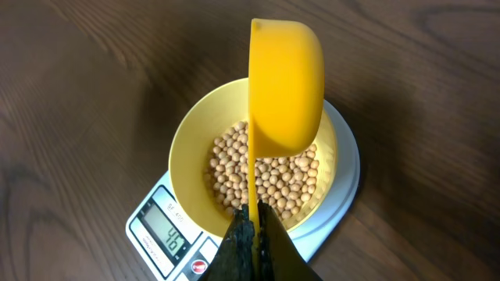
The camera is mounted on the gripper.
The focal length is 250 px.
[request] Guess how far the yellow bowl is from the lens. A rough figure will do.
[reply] 21 cm
